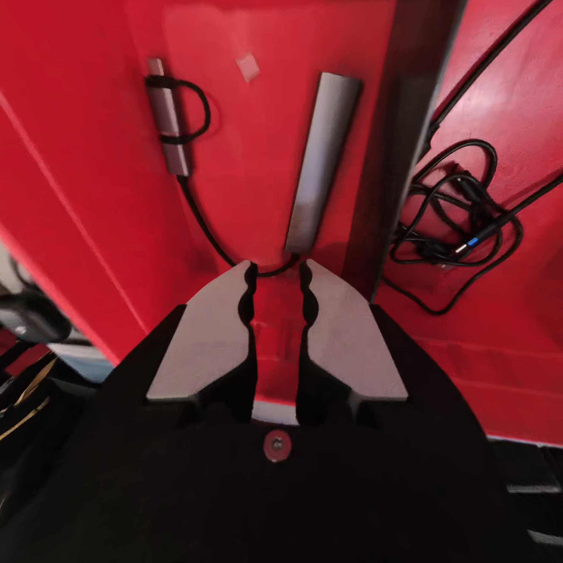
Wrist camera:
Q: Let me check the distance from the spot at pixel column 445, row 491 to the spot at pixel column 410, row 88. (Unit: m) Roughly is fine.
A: 0.11 m
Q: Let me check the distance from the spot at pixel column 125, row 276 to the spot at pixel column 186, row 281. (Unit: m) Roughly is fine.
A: 0.06 m
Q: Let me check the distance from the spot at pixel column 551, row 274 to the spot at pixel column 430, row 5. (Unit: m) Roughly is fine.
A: 0.18 m
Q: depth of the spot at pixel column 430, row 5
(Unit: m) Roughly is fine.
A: 0.07 m
